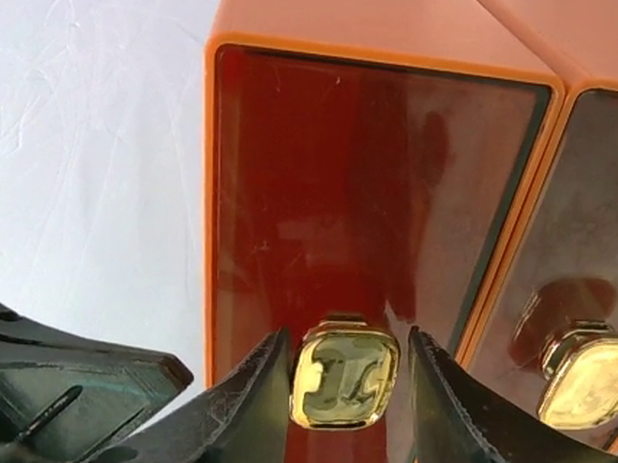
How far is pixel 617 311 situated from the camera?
0.150 meters

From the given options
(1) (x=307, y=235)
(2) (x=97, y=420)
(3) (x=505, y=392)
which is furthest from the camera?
(2) (x=97, y=420)

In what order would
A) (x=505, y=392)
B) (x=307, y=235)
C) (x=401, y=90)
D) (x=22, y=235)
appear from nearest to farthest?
(x=401, y=90)
(x=307, y=235)
(x=505, y=392)
(x=22, y=235)

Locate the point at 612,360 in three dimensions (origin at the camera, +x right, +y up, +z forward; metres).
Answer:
(0.082, -0.035, 0.145)

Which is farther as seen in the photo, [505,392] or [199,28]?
[199,28]

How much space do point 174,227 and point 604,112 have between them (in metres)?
0.498

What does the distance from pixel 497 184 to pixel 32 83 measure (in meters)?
0.507

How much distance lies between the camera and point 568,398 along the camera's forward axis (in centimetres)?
15.1

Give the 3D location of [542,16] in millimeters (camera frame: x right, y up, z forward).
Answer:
(62, 57, 149)

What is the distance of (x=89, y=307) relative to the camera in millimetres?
590

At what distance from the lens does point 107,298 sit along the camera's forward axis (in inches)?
23.21

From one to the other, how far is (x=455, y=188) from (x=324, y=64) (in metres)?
0.041

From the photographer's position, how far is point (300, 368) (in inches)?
5.51

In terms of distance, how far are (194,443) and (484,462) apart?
0.039m

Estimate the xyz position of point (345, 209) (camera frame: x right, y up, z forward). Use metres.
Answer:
(0.008, 0.005, 0.128)

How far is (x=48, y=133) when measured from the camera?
541 millimetres

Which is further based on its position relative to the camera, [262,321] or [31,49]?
[31,49]

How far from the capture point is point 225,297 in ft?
0.466

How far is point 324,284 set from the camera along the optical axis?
140mm

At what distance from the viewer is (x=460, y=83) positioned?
0.112 m

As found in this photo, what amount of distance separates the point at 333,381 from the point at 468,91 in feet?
0.251

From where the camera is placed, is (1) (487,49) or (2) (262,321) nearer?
(1) (487,49)

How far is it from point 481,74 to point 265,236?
58mm
